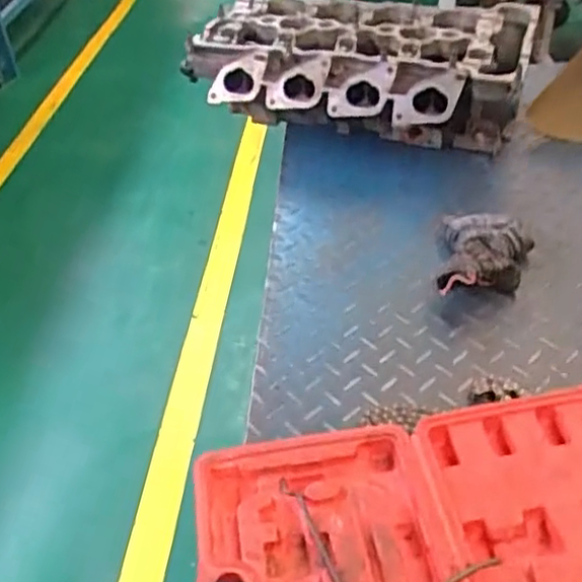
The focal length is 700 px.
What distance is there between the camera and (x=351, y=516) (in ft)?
1.89

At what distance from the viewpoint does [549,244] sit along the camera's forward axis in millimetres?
882

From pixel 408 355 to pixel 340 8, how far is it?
583 millimetres

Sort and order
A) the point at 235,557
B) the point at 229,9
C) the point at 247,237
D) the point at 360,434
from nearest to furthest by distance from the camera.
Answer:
the point at 235,557 < the point at 360,434 < the point at 229,9 < the point at 247,237

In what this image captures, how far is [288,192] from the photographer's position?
96.9cm

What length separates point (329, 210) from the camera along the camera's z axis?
951 mm

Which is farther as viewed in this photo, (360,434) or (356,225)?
(356,225)

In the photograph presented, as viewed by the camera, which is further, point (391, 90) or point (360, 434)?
point (391, 90)

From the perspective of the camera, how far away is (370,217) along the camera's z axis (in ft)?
3.09

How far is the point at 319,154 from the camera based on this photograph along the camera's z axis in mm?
1027

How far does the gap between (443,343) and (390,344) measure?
0.184 feet

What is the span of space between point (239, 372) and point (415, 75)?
0.98 m

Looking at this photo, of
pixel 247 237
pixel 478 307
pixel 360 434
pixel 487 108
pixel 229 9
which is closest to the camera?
pixel 360 434

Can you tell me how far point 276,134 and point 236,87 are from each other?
0.53 metres

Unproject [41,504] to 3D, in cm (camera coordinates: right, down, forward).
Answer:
(-57.0, 48.7, 159.9)

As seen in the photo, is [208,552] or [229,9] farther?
[229,9]

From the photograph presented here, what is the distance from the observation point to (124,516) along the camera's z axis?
149.8cm

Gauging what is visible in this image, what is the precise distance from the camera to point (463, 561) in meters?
0.53

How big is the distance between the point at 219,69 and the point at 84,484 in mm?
1034

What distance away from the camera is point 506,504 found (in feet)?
1.88

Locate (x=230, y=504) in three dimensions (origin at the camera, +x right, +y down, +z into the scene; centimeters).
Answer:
(-5.2, 18.6, 61.0)

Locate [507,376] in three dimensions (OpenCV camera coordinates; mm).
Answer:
(218, 86, 708)

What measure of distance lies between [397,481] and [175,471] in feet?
3.29
